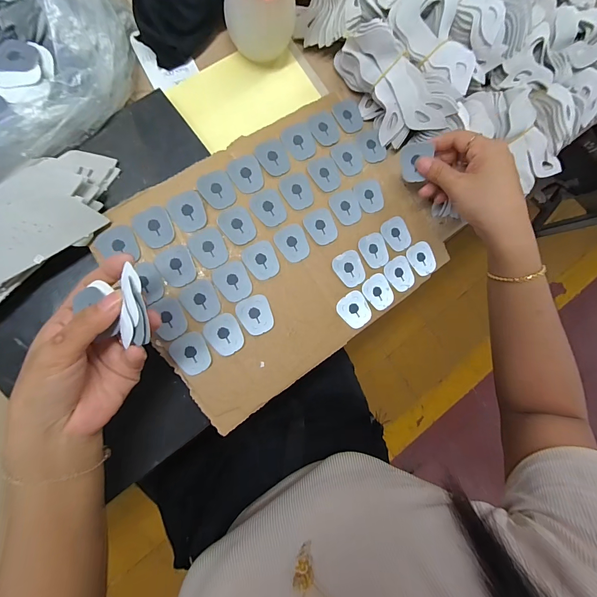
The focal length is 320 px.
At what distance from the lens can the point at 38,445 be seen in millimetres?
219

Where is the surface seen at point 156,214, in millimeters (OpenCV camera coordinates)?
(-139, -83, 317)

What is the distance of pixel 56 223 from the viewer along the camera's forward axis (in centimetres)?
28.6

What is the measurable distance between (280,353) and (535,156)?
1.224 ft

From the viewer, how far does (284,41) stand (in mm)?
355

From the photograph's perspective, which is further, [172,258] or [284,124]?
[284,124]

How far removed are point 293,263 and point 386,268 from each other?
0.361ft

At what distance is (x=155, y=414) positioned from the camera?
0.327 metres

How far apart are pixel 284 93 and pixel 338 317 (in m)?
0.264

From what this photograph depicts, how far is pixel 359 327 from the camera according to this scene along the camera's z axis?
358 millimetres

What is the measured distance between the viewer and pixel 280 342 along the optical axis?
0.335m

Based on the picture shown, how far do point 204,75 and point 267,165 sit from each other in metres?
0.128

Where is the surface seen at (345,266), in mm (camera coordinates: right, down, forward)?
(53, -35, 360)

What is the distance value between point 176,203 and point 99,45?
6.16 inches

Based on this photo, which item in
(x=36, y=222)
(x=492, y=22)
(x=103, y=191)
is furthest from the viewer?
(x=492, y=22)

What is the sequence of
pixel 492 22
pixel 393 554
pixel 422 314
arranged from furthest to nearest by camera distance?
pixel 422 314, pixel 492 22, pixel 393 554

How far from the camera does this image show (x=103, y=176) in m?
0.318

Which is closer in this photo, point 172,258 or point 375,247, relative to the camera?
point 172,258

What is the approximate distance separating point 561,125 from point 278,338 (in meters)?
0.409

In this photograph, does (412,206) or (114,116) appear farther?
(412,206)

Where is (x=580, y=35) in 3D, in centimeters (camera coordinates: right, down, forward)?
(33.2, -30.9, 38.1)

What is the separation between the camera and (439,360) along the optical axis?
1.196 meters

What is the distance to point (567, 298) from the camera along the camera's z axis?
1.253 metres
